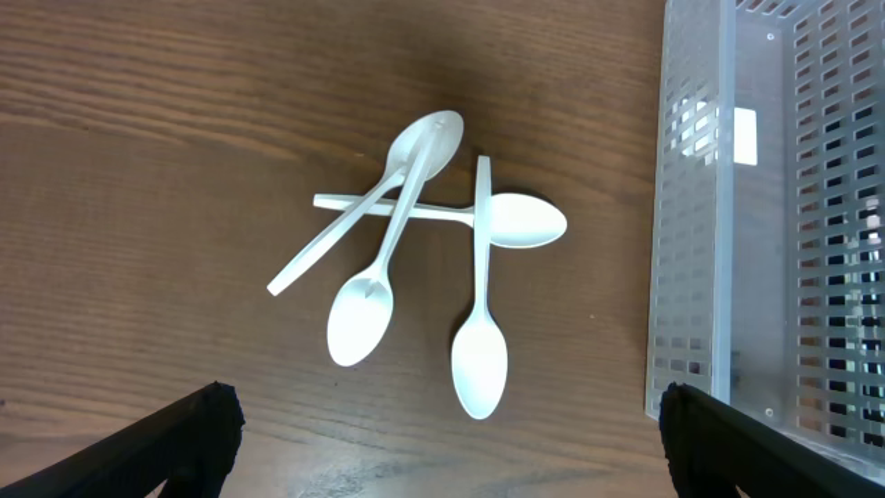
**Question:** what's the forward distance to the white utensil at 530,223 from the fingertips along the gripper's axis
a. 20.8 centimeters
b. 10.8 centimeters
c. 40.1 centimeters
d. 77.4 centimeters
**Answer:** a. 20.8 centimeters

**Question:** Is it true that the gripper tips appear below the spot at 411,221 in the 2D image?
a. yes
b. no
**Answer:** a. yes

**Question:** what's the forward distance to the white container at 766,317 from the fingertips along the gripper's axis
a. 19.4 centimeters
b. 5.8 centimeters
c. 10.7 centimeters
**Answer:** a. 19.4 centimeters

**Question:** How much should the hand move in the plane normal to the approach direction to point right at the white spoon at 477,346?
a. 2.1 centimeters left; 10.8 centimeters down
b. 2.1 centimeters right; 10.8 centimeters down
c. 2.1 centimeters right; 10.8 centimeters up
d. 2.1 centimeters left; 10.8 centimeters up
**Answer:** b. 2.1 centimeters right; 10.8 centimeters down

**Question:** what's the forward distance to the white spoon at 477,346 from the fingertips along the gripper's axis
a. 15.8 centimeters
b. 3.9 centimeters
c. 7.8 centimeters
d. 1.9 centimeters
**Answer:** a. 15.8 centimeters

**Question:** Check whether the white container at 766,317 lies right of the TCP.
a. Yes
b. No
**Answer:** a. Yes

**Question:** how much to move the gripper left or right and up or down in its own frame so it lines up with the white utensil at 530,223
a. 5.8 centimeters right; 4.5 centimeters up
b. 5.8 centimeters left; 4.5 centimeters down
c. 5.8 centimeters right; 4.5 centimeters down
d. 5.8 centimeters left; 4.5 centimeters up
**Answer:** c. 5.8 centimeters right; 4.5 centimeters down

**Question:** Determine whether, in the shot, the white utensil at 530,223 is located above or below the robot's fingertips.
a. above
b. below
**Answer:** a. above

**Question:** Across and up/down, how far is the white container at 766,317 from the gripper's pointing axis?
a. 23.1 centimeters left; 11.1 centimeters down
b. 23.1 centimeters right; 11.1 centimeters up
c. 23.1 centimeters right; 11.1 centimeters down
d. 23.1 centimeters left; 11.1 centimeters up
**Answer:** c. 23.1 centimeters right; 11.1 centimeters down

